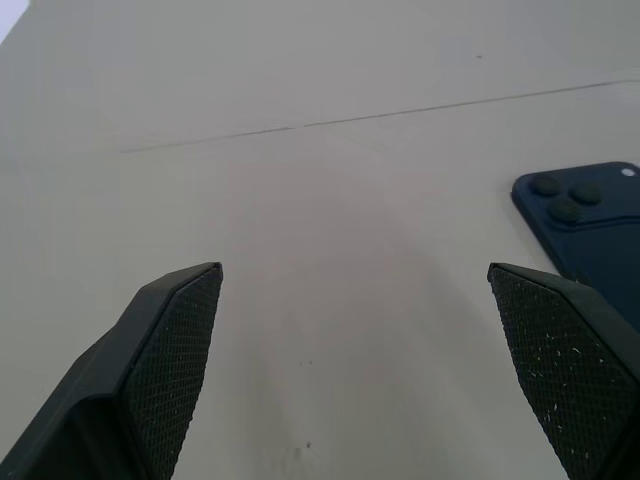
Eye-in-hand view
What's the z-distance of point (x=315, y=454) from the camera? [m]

approximately 0.133m

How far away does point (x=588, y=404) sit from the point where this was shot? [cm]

approximately 6.4cm

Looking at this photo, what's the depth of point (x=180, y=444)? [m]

approximately 0.073m

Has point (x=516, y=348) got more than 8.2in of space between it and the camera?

no

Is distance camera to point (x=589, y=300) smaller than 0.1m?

yes

